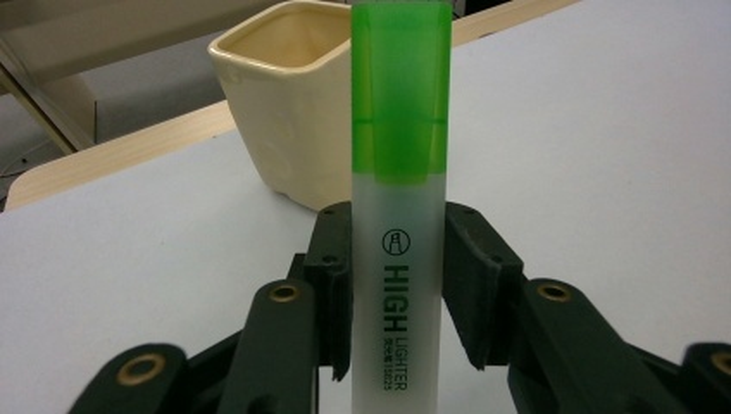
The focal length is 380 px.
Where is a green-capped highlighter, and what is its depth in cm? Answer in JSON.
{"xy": [402, 30], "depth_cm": 7.7}
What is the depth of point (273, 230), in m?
0.269
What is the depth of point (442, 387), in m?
0.199
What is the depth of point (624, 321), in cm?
20.5
